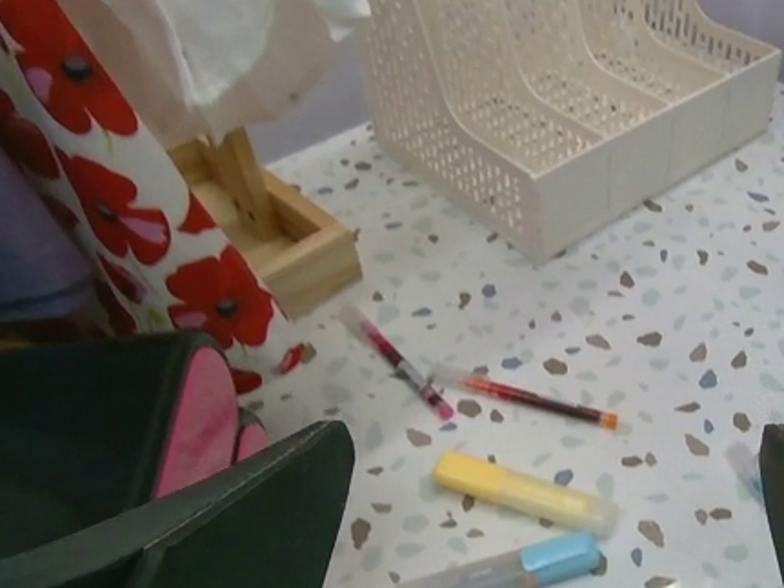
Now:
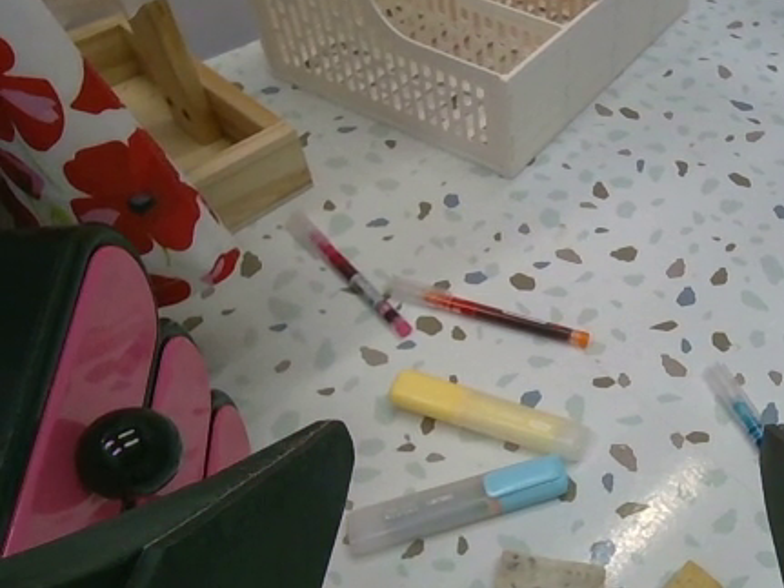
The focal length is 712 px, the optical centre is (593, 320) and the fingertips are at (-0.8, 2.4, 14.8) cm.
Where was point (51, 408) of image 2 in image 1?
[161, 487]
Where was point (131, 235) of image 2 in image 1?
[217, 335]
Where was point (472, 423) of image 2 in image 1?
[509, 500]
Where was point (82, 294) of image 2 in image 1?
[185, 391]
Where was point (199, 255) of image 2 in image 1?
[270, 350]
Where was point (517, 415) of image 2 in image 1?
[551, 493]
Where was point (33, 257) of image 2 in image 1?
[144, 362]
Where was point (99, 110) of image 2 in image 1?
[198, 230]
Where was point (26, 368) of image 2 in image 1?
[143, 455]
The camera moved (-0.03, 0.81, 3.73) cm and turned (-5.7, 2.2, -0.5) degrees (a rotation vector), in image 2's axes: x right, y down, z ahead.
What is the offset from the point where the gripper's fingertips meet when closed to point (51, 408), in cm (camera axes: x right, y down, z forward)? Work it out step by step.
Match in image 1: (161, 487)
Lens distortion: small
Corrected for the turn = (161, 487) rotated by (5.7, -2.2, 0.5) degrees = (130, 413)
Parallax in x = 130 - 51 = 79 px
Pixels from centre = 130 - 593 = -463 px
Depth = (focal length * move right - pixels from centre * move ahead) / parallax = (712 * (-0.03) - (-463) * 3.73) / 79 = (-21.36 - (-1726.99)) / 79 = 1705.63 / 79 = 21.6 cm
Right of the camera ≈ -16.7 cm
Down from the camera ≈ 2.7 cm
From the fingertips = (right, down, depth) - fingertips = (-16.7, 2.7, 21.6) - (-0.8, 2.4, 14.8) = (-15.9, 0.3, 6.8) cm
Would the fingertips close on that exact spot? no
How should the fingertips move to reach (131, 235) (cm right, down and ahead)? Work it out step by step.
Match in image 1: (217, 335)
Lens distortion: small
Corrected for the turn = (217, 335) rotated by (5.7, -2.2, 0.5) degrees = (180, 260)
Parallax in x = 180 - 131 = 49 px
Pixels from centre = 180 - 593 = -413 px
Depth = (focal length * move right - pixels from centre * move ahead) / parallax = (712 * (-0.03) - (-413) * 3.73) / 49 = (-21.36 - (-1540.49)) / 49 = 1519.13 / 49 = 31.0 cm
Right of the camera ≈ -20.4 cm
Down from the camera ≈ -3.8 cm
From the fingertips = (right, down, depth) - fingertips = (-20.4, -3.8, 31.0) - (-0.8, 2.4, 14.8) = (-19.6, -6.2, 16.2) cm
Would the fingertips close on that exact spot? no
